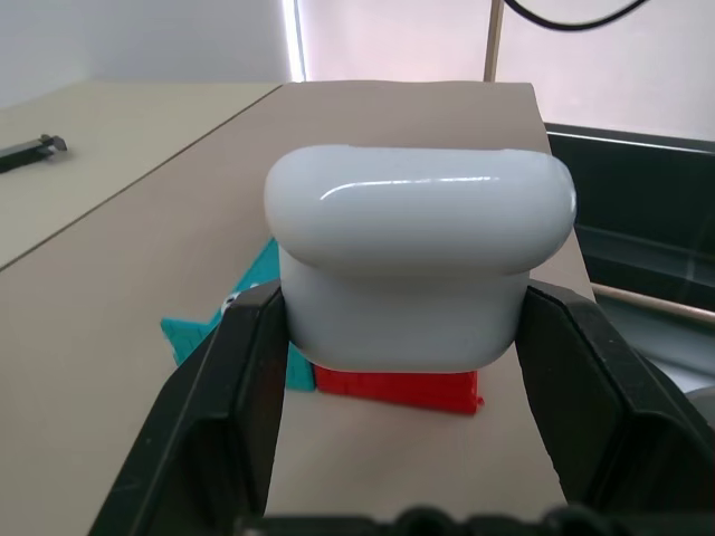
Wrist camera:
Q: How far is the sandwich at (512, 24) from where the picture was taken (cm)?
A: This image doesn't seem to have a sandwich in it.
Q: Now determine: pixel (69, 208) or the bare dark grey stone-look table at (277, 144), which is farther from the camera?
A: I can't spot any bare dark grey stone-look table.
Q: Where in the image can you see the case?
A: (417, 273)
Q: Quick sanity check: pixel (361, 264) more than 10cm out from the camera?
A: No.
